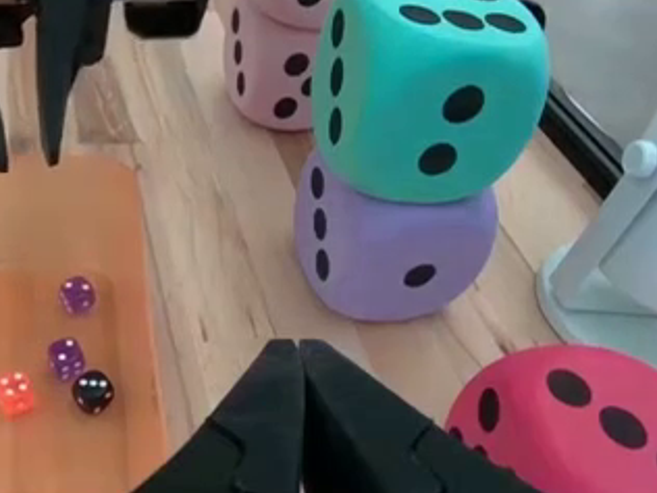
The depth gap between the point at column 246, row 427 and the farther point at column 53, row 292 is 0.259 m.
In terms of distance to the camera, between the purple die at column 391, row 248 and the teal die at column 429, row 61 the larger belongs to the purple die.
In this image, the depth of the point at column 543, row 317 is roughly 0.411 m.
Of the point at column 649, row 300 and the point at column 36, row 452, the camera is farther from the point at column 649, row 300.
